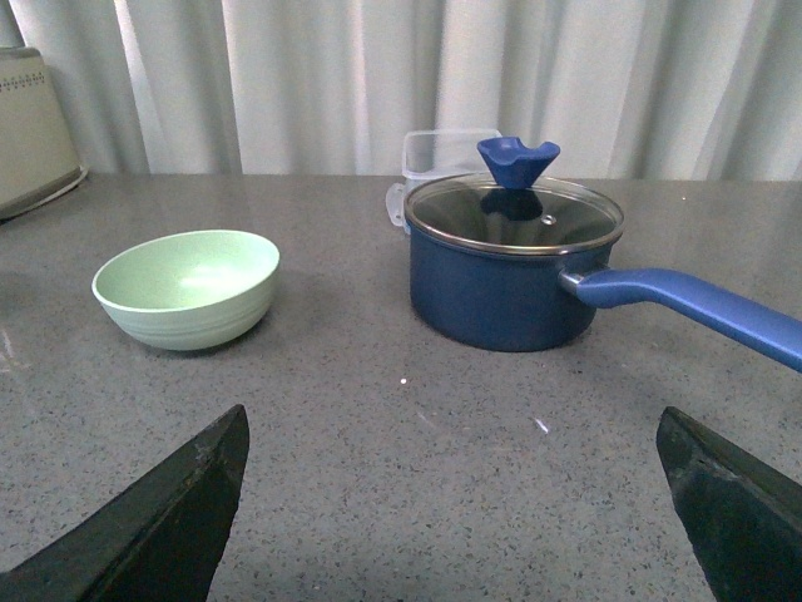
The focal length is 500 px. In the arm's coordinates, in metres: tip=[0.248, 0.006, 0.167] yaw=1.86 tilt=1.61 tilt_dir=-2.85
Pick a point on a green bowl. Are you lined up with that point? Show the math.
Green bowl: at (184, 291)
Spot straight below the gripper: below the image
Gap right in the image ~ -0.202 m
Gap up in the image ~ 0.309 m
Image right, in the arm's axes = (cos(yaw), sin(yaw)) = (cos(1.86), sin(1.86)) = (-0.285, 0.958)
Image up, in the arm's axes = (-sin(yaw), cos(yaw)) = (-0.958, -0.285)
Move = gap right * image right + gap up * image up = -0.202 * (-0.285, 0.958) + 0.309 * (-0.958, -0.285) = (-0.238, -0.282) m
Target = tip + move = (0.248, 0.006) + (-0.238, -0.282) = (0.010, -0.276) m
Length of the move = sqrt((-0.238)**2 + (-0.282)**2) = 0.369 m
Lined up (within 0.02 m)? 0.369 >= 0.02, so no
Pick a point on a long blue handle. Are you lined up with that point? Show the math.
Long blue handle: at (772, 332)
Spot straight below the gripper: below the image
Gap right in the image ~ 0.167 m
Gap up in the image ~ 0.126 m
Image right, in the arm's axes = (cos(yaw), sin(yaw)) = (cos(1.86), sin(1.86)) = (-0.285, 0.958)
Image up, in the arm's axes = (-sin(yaw), cos(yaw)) = (-0.958, -0.285)
Move = gap right * image right + gap up * image up = 0.167 * (-0.285, 0.958) + 0.126 * (-0.958, -0.285) = (-0.168, 0.124) m
Target = tip + move = (0.248, 0.006) + (-0.168, 0.124) = (0.080, 0.130) m
Length of the move = sqrt((-0.168)**2 + 0.124**2) = 0.209 m
Lined up (within 0.02 m)? 0.209 >= 0.02, so no
